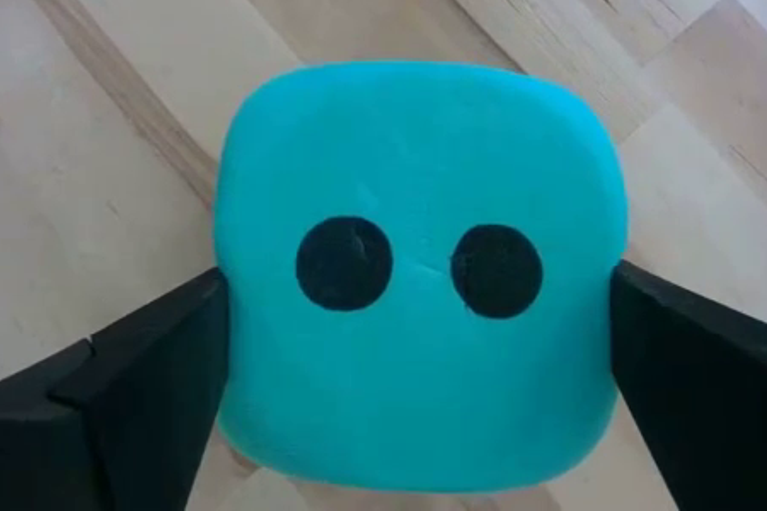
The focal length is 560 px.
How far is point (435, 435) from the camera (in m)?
0.10
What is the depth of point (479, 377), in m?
0.10
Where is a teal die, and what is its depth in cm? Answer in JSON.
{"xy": [421, 227], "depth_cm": 10.1}
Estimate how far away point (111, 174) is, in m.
0.18
